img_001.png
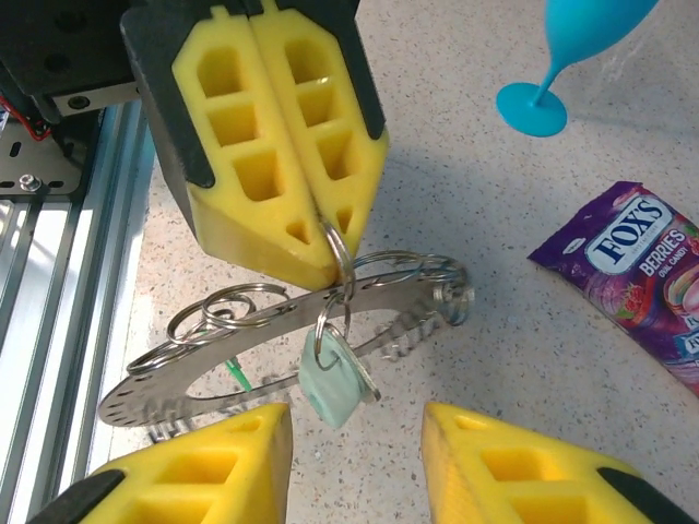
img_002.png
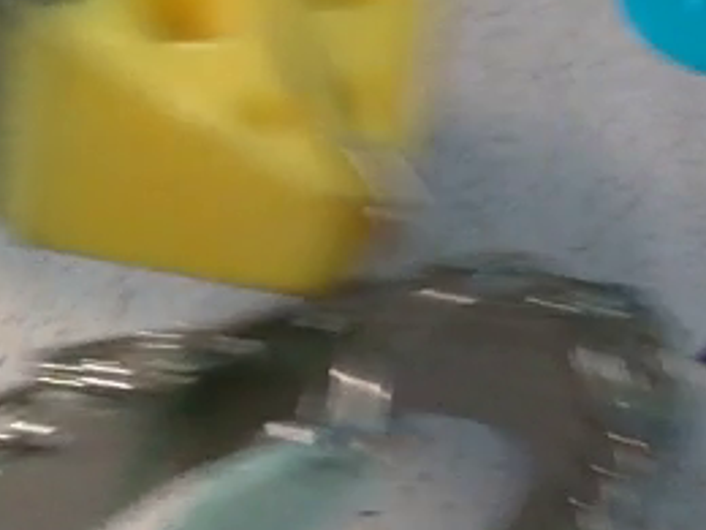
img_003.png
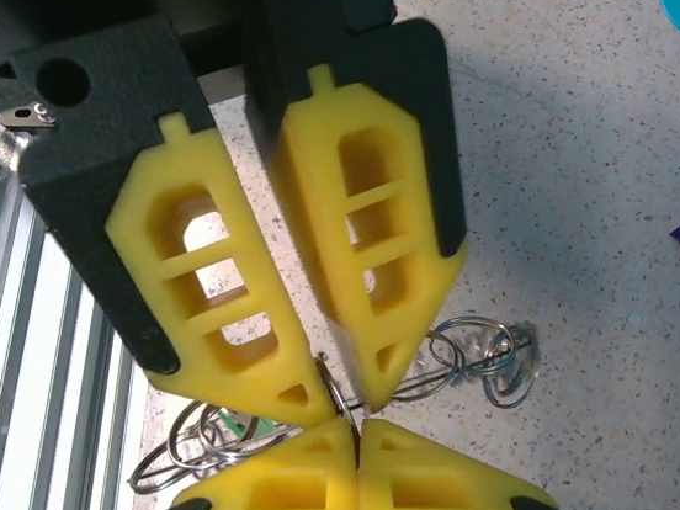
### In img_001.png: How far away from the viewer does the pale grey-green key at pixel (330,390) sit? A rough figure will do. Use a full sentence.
Looking through the camera, the pale grey-green key at pixel (330,390) is about 123 millimeters away.

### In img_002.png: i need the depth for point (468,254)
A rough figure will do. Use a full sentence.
Point (468,254) lies at roughly 373 millimeters from the camera.

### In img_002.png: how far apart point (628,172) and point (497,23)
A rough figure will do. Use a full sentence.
The estimated distance from point (497,23) to point (628,172) is 86 millimeters.

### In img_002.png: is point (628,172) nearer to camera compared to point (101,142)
no

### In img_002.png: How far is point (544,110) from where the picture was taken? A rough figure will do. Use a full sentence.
The camera is separated from point (544,110) by 420 millimeters.

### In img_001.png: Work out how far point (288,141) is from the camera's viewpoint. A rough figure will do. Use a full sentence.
From where the picture was taken, point (288,141) is about 97 millimeters away.

